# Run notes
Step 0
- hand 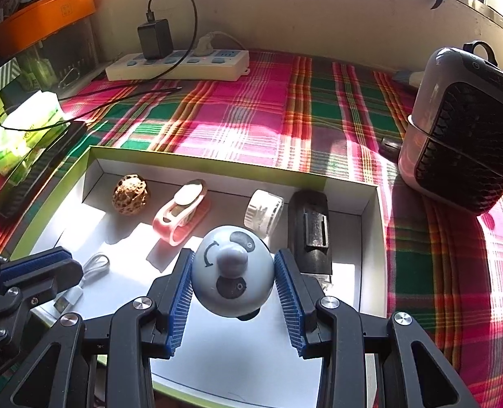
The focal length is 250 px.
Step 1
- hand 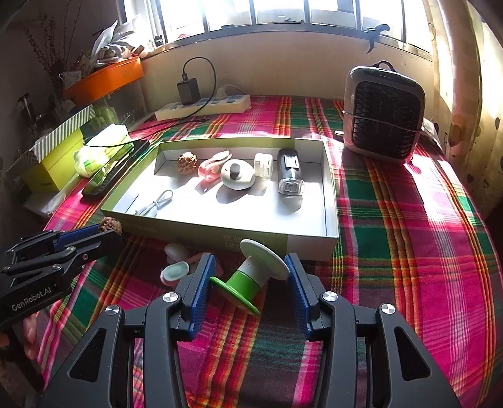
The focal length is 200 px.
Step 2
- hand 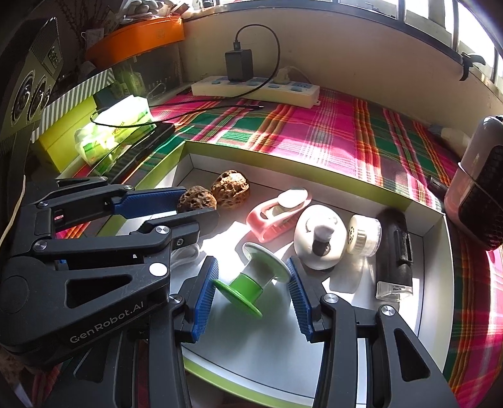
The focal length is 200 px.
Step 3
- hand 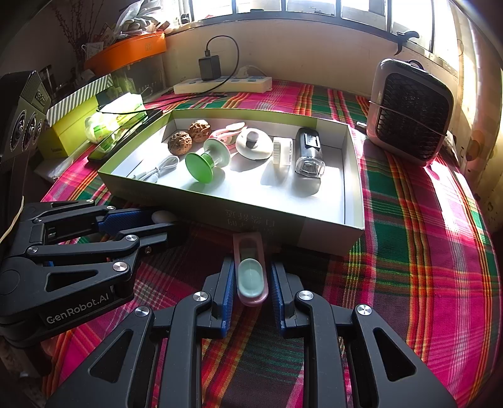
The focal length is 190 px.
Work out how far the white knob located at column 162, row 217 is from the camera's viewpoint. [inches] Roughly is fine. around 5 inches
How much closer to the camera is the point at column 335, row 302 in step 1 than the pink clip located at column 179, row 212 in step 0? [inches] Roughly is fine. 4 inches
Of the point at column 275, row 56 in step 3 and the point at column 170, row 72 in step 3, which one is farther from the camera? the point at column 170, row 72 in step 3
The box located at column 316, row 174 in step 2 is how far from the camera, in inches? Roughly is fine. around 6 inches
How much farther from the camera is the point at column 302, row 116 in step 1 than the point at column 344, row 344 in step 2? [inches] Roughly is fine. 13 inches
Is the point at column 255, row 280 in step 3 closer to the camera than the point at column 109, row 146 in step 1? yes
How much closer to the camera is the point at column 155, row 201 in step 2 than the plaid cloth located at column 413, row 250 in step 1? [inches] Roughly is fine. 1 inch
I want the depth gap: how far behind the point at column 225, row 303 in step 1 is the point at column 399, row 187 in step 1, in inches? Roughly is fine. around 3 inches
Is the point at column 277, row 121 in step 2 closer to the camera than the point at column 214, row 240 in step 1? no
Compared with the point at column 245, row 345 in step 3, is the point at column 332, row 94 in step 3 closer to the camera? no
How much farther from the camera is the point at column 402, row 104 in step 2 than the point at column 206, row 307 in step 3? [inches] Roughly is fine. 9 inches
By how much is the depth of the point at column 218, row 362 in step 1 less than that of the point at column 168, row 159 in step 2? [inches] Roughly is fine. 2 inches
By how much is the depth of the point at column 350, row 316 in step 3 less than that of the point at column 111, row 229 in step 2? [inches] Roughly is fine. 2 inches
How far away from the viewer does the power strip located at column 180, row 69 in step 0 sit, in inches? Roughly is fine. around 13 inches
